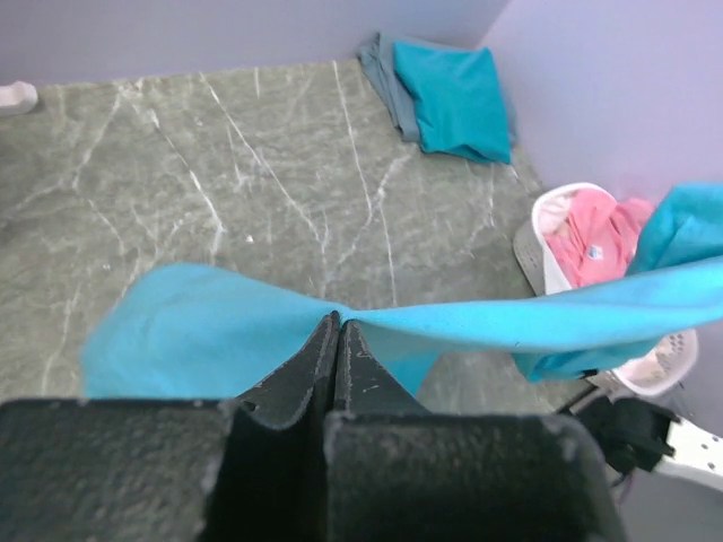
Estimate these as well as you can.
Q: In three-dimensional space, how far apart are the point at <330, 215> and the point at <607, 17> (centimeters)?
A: Between the point at <330, 215> and the point at <607, 17>, the distance is 57.2 centimeters.
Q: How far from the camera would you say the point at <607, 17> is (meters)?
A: The distance between the lens and the point at <607, 17> is 0.728 meters.
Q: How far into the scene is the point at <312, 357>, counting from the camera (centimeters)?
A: The point at <312, 357> sits 10.5 centimeters from the camera.
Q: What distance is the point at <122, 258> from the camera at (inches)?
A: The range from the camera to the point at <122, 258> is 21.1 inches.
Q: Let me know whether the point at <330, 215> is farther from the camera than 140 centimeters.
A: No.
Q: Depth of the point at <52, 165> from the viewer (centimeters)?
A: From the lens, the point at <52, 165> is about 54.5 centimeters away.
